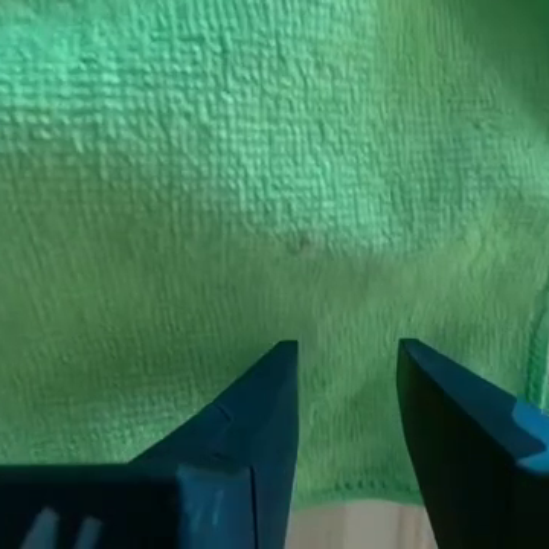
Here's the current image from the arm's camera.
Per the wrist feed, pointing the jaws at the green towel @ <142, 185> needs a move up.
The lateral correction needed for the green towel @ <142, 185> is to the left.
